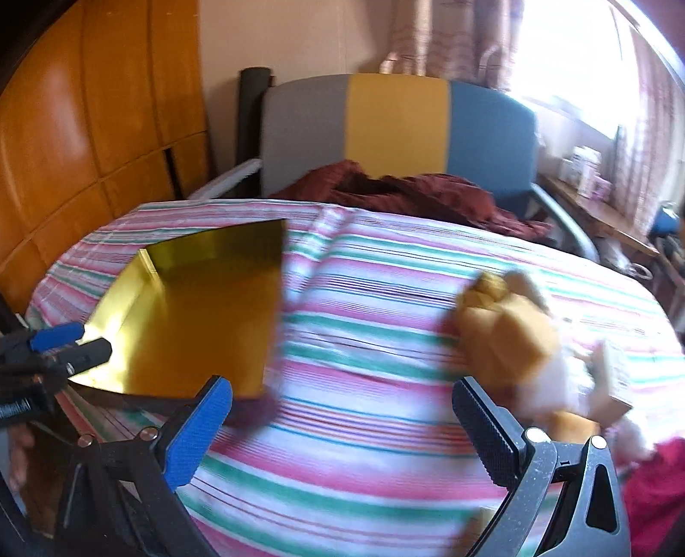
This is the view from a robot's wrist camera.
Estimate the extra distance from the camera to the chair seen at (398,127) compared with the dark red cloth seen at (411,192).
27.0cm
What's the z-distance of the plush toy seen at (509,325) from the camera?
17.4cm
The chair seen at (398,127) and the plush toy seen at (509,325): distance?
90.2cm
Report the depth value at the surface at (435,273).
36.0cm
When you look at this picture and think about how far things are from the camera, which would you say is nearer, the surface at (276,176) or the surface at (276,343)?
The surface at (276,343)
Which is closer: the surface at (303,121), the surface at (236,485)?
The surface at (236,485)
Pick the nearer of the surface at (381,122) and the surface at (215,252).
The surface at (215,252)
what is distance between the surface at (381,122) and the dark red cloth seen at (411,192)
47.2cm
